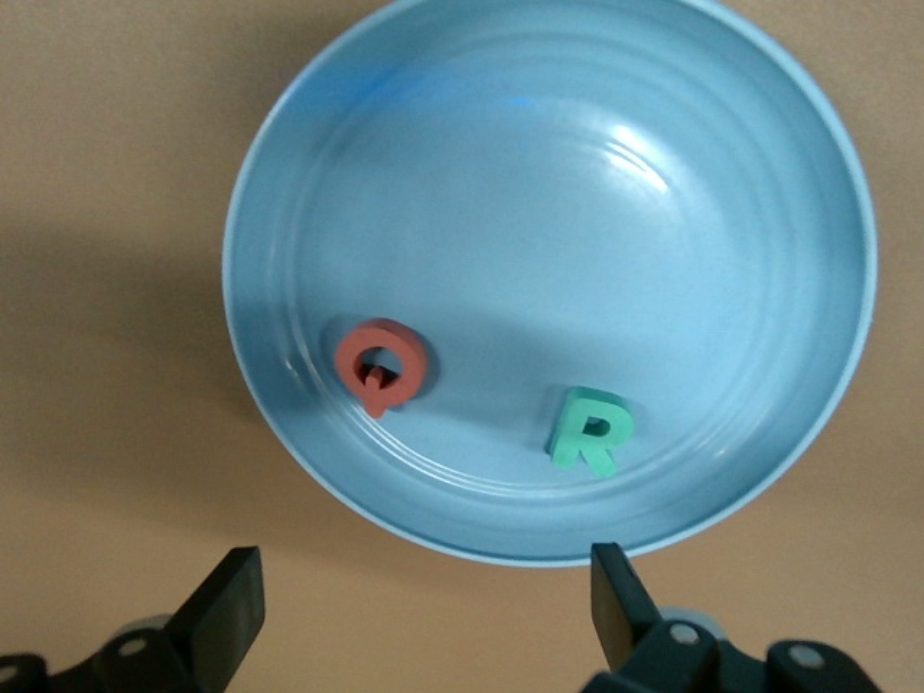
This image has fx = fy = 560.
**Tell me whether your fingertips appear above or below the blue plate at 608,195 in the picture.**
below

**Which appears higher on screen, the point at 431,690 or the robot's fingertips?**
the robot's fingertips

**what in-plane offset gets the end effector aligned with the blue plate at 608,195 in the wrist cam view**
right by 5.6 centimeters, up by 10.6 centimeters

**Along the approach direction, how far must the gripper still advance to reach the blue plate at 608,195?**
2.2 centimeters

